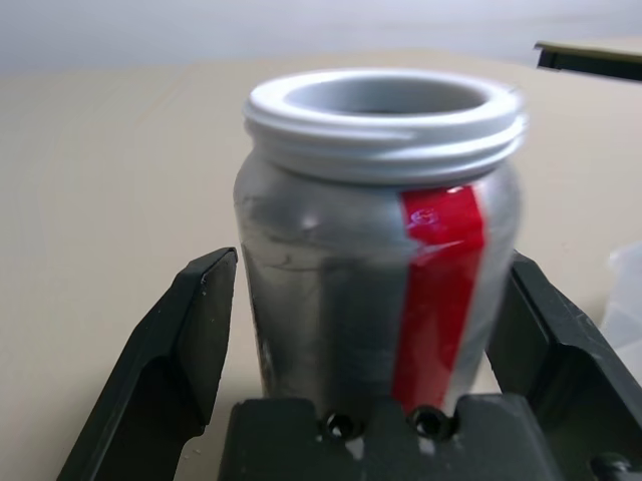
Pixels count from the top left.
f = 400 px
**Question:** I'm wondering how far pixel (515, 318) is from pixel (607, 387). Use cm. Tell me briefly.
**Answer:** The Euclidean distance from pixel (607, 387) to pixel (515, 318) measures 2.6 centimeters.

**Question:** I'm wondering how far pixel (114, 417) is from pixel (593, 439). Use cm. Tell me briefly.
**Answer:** The Euclidean distance from pixel (593, 439) to pixel (114, 417) measures 8.2 centimeters.

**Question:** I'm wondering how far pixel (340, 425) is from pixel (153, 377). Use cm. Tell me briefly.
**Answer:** The Euclidean distance from pixel (153, 377) to pixel (340, 425) measures 3.9 centimeters.

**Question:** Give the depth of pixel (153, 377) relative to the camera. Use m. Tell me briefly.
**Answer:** Looking through the camera, pixel (153, 377) is about 0.078 meters away.

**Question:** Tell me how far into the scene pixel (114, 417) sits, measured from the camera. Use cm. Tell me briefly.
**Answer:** Pixel (114, 417) lies at roughly 6.6 centimeters from the camera.

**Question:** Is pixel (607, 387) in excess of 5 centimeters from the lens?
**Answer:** yes

